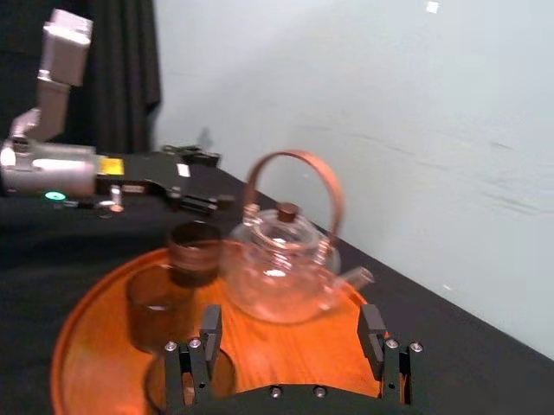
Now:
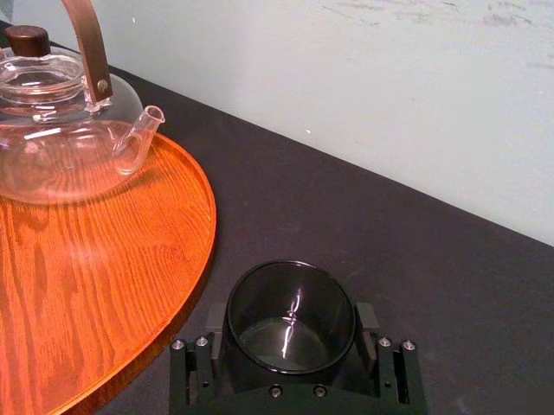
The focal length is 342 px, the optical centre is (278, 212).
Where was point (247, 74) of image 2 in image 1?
[397, 233]
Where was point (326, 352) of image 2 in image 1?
out of view
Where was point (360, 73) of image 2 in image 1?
[503, 254]
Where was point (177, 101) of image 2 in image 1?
hidden
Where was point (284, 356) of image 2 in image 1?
out of view
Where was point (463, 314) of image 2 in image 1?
out of view
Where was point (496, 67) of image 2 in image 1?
out of view
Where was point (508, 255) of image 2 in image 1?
out of view
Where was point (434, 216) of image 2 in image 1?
out of view
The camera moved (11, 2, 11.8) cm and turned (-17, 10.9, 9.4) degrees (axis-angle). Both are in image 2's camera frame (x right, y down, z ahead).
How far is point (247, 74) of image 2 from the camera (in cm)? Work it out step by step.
In image 1: (397, 233)
Lens distortion: small
With the camera's turn undone = (397, 233) rotated by (17, -10.9, -9.4) degrees = (324, 117)
Disparity in x = 324 - 247 = 77 px
Pixels from centre = 324 - 278 = 46 px
Depth = (focal length · move right - pixels from centre · move ahead) / disparity = (342 · 11 - 46 · 11.8) / 77 = (3762 - 542.8) / 77 = 3219.2 / 77 = 41.8 cm
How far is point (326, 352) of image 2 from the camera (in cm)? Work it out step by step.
In image 1: out of view, so can't triangulate
Estimated depth ≈ 19.4 cm
